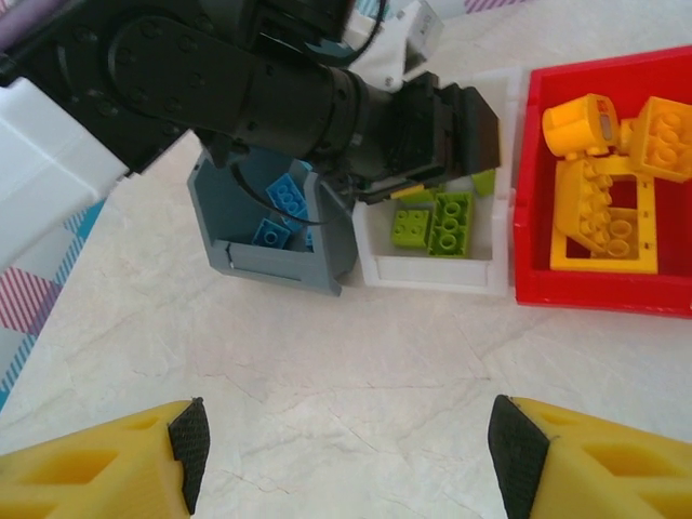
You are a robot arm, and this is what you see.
As seen in the photo, from the small green lego at (x=483, y=183) the gripper is off to the left.
Compared with the jaws, the lime green lego brick at (x=450, y=233) is further to the right in the image.
